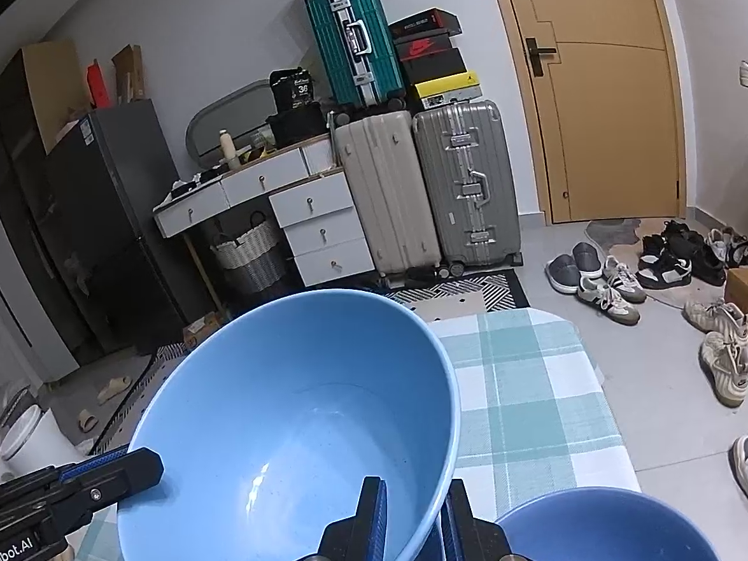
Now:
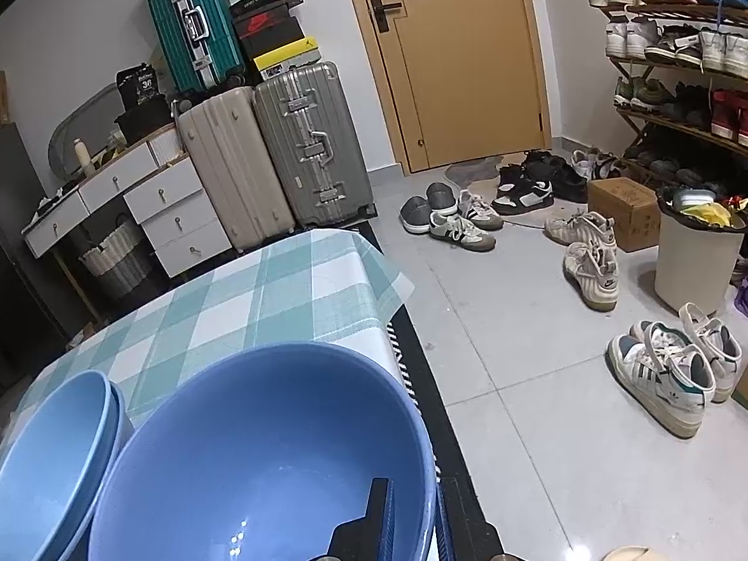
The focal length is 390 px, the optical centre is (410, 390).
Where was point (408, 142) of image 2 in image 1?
[553, 192]
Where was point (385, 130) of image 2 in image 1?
[533, 176]
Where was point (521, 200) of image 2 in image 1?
[663, 276]
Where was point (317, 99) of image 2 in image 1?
[480, 138]
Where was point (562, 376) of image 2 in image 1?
[690, 467]
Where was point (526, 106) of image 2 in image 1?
[664, 171]
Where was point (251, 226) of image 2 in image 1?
[398, 252]
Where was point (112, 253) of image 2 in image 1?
[249, 250]
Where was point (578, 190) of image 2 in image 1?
[715, 273]
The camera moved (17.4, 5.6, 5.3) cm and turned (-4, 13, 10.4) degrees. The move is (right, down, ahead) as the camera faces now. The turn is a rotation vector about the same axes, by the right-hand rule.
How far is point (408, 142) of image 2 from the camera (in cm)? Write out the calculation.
Same point in image 1: (553, 192)
Lens distortion: too large to triangulate
Depth by eye ~ 210.6 cm
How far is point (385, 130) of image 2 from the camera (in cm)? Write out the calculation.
Same point in image 1: (533, 176)
Lens distortion: too large to triangulate
Depth by eye ~ 197.5 cm
